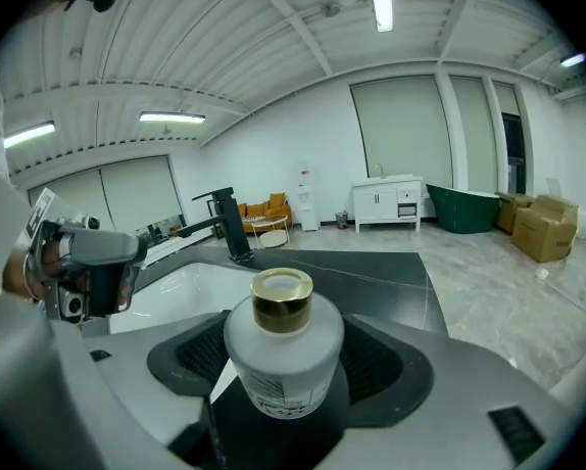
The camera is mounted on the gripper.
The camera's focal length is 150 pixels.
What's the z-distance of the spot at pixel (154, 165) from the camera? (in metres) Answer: Roughly 2.861 metres from the viewpoint.
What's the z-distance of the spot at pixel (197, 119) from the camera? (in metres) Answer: Roughly 2.106 metres from the viewpoint.
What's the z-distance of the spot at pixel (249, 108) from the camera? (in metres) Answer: Roughly 2.712 metres from the viewpoint.
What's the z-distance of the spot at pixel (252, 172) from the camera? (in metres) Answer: Roughly 3.450 metres from the viewpoint.
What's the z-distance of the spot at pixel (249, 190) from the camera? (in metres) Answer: Roughly 3.684 metres from the viewpoint.
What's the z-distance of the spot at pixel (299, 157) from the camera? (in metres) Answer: Roughly 2.866 metres from the viewpoint.
